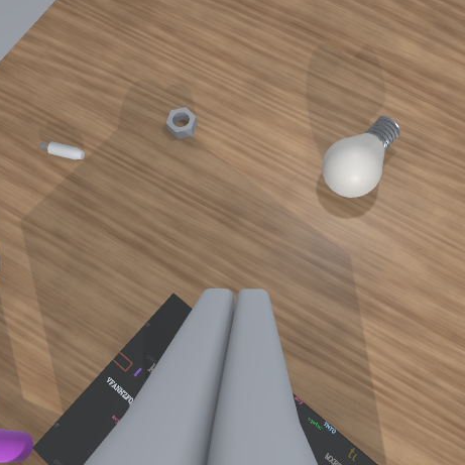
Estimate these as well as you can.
(1) Gripper needs to go left or right to reach the bulb located at (359, 159)?
Solution: right
(2) What forward distance along the approach axis separates the fingertips from the spot at (121, 387) in inches?
Solution: 9.4
(3) Tool tip moves 20 inches along its heading. Still short of the spot at (213, 250) afterwards? Return a boolean.
Solution: false
(4) From the fingertips, how far forward (along the gripper axis) is the bulb located at (359, 159) in inches?
Solution: 15.6
(5) Straight-line distance, gripper fingertips to the spot at (244, 197) in inches?
Solution: 17.5
